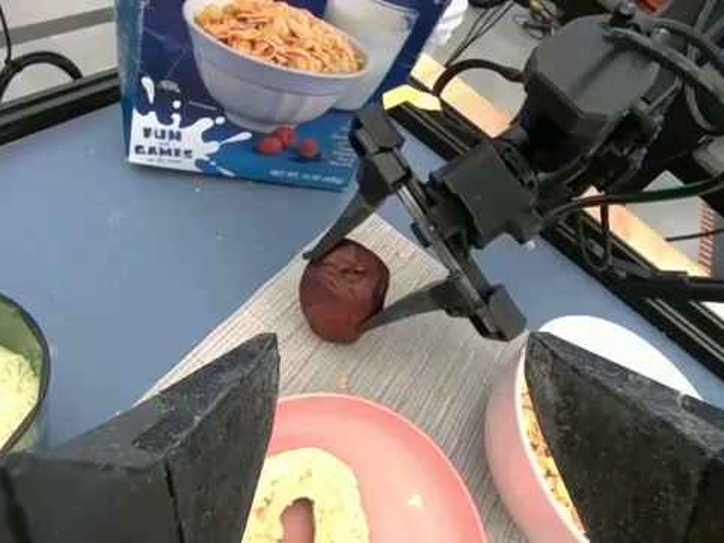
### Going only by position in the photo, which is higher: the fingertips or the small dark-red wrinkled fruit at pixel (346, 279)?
The small dark-red wrinkled fruit at pixel (346, 279)

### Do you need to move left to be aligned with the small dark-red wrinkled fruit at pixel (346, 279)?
Yes

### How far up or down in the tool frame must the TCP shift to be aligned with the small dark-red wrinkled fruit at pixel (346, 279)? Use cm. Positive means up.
-5.8

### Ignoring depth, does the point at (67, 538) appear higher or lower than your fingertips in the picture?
Lower

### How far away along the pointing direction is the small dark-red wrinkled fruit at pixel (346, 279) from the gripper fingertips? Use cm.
20.8

